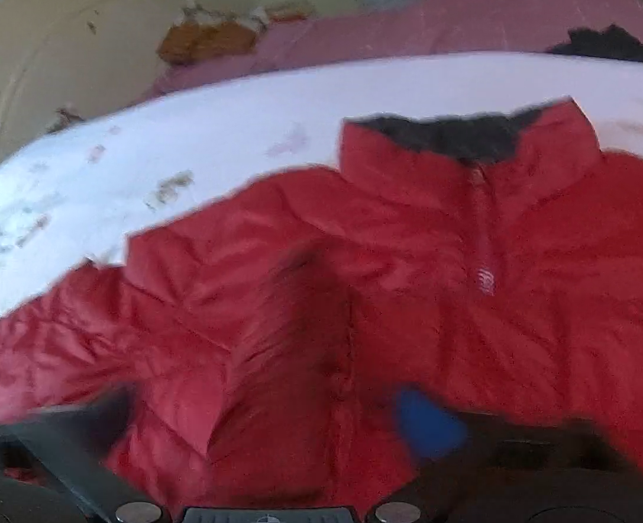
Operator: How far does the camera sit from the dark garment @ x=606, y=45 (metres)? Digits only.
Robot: 0.725
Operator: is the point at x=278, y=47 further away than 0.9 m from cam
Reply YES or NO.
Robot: YES
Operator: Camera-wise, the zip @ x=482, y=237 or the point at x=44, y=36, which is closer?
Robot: zip @ x=482, y=237
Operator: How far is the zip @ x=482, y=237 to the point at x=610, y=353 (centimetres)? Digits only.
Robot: 9.2
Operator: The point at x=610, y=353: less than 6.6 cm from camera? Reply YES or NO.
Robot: NO
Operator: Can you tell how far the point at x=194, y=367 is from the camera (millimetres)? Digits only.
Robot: 209
